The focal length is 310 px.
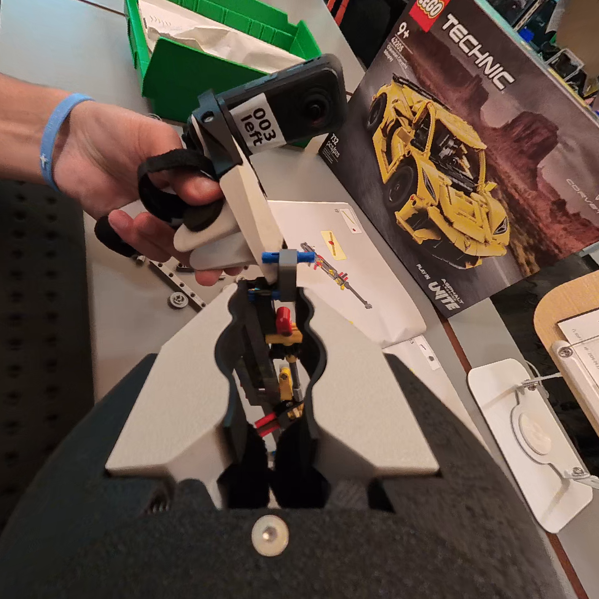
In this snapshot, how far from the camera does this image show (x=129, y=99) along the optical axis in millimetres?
442

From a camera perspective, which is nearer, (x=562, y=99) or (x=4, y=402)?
(x=4, y=402)

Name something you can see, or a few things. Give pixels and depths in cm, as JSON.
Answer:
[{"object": "lego box", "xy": [464, 156], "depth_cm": 45.0}, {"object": "small grey connector", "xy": [287, 275], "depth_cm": 13.8}, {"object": "green bin", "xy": [211, 38], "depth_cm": 40.4}, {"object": "grey bench", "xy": [60, 38], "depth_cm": 44.0}]

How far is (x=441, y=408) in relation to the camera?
0.077m

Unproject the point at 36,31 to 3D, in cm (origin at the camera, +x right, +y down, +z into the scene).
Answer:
(-36.2, -36.2, 42.4)

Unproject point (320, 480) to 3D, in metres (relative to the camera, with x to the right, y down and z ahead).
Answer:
(0.014, 0.135, 0.218)

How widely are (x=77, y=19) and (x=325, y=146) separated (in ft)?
1.391

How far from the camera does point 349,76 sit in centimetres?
84.5

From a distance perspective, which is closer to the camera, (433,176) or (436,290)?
(433,176)

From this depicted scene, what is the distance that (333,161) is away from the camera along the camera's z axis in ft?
1.929

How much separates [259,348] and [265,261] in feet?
0.150

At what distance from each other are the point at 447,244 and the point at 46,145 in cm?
49.2

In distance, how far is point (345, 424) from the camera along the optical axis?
0.071m

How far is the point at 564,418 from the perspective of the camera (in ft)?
5.417

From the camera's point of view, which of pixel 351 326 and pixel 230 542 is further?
pixel 351 326

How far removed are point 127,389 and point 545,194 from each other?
49.3 cm

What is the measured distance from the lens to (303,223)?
487 mm

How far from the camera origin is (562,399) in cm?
172.6
